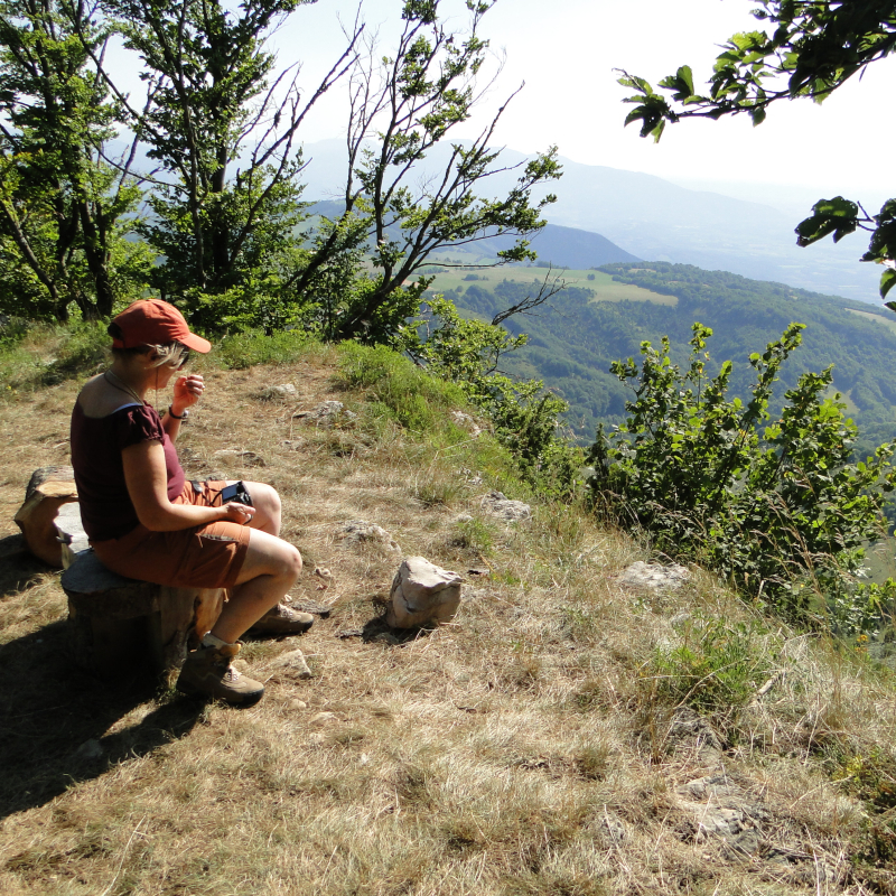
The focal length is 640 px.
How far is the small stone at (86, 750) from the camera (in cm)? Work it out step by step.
Opposite edges: (75, 750), (103, 750)
Real size ≈ 11.1 cm
Size in pixels = 103 − 75 = 28 px
Distance from the camera = focal length × real size / size in pixels = 640 × 11.1 / 28 = 253.7 cm
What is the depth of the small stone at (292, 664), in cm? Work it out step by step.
Opposite edges: (268, 668), (310, 668)
Real size ≈ 20.2 cm
Size in pixels = 310 − 268 = 42 px
Distance from the camera = focal length × real size / size in pixels = 640 × 20.2 / 42 = 307.8 cm
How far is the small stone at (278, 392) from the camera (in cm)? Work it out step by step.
Opposite edges: (261, 394), (298, 390)
Real size ≈ 40.1 cm
Size in pixels = √((298 − 261)² + (394 − 390)²) = 37 px
Distance from the camera = focal length × real size / size in pixels = 640 × 40.1 / 37 = 693.6 cm
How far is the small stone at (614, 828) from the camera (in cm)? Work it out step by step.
Opposite edges: (603, 812), (620, 842)
Real size ≈ 12.1 cm
Size in pixels = √((620 − 603)² + (842 − 812)²) = 34 px
Distance from the camera = focal length × real size / size in pixels = 640 × 12.1 / 34 = 227.8 cm
